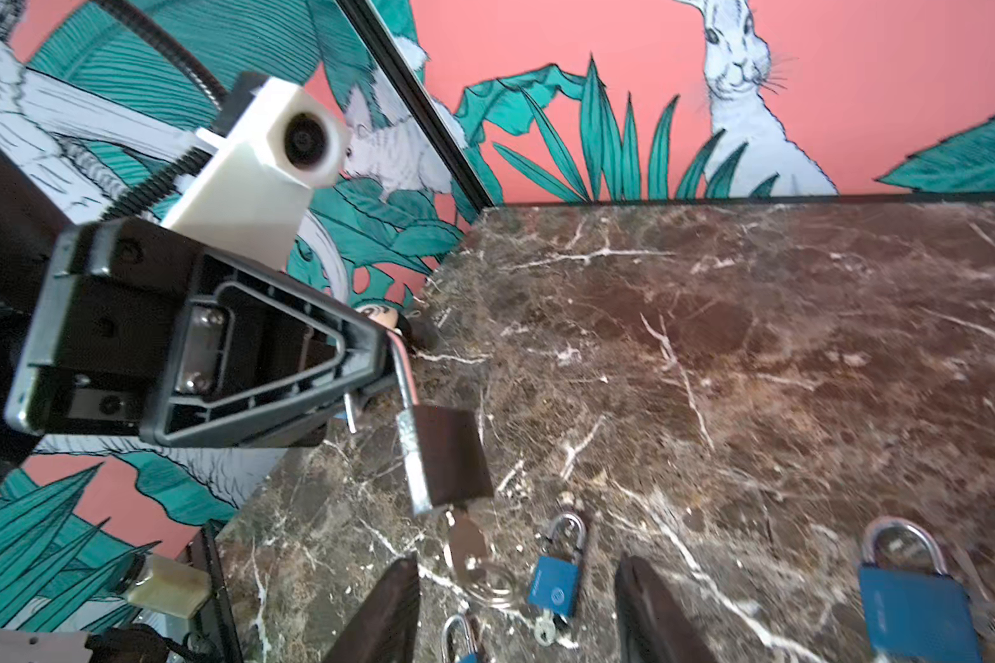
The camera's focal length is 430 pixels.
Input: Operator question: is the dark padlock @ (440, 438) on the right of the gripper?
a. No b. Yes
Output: a
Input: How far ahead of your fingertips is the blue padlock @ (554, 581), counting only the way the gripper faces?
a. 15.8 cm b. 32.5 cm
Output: a
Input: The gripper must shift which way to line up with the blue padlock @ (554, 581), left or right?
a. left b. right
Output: b
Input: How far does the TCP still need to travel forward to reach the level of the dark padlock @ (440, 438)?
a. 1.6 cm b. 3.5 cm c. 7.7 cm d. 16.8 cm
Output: b
